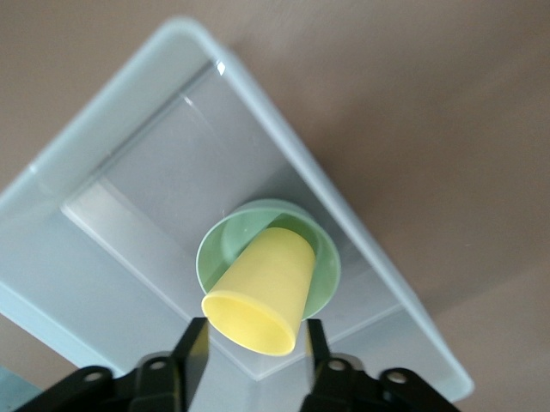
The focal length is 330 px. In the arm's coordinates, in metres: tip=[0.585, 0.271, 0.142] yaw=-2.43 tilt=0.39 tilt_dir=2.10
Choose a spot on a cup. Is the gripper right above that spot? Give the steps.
Cup: at (262, 287)
Where the gripper would land: (276, 209)
Gap right in the image ≈ -0.003 m
Gap up in the image ≈ -0.013 m
Image right, in the arm's axes = (cos(yaw), sin(yaw)) = (cos(-2.43), sin(-2.43)) = (-0.757, -0.653)
Image up, in the arm's axes = (-sin(yaw), cos(yaw)) = (0.653, -0.757)
Move = gap right × image right + gap up × image up = -0.003 × (-0.757, -0.653) + (-0.013) × (0.653, -0.757) = (-0.006, 0.012) m
New position = tip + move = (0.585, 0.271) + (-0.006, 0.012) = (0.579, 0.283) m
Distance to move = √((-0.006)² + 0.012²) = 0.013 m
Lined up (within 0.02 m)? 0.013 < 0.02, so yes
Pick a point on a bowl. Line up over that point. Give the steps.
Bowl: at (223, 245)
Where the gripper would land: (276, 209)
Gap right in the image ≈ -0.052 m
Gap up in the image ≈ -0.041 m
Image right, in the arm's axes = (cos(yaw), sin(yaw)) = (cos(-2.43), sin(-2.43)) = (-0.757, -0.653)
Image up, in the arm's axes = (-sin(yaw), cos(yaw)) = (0.653, -0.757)
Move = gap right × image right + gap up × image up = -0.052 × (-0.757, -0.653) + (-0.041) × (0.653, -0.757) = (0.013, 0.065) m
New position = tip + move = (0.585, 0.271) + (0.013, 0.065) = (0.598, 0.336) m
Distance to move = √(0.013² + 0.065²) = 0.066 m
Lined up before moving (within 0.02 m)? 0.066 ≥ 0.02, so no
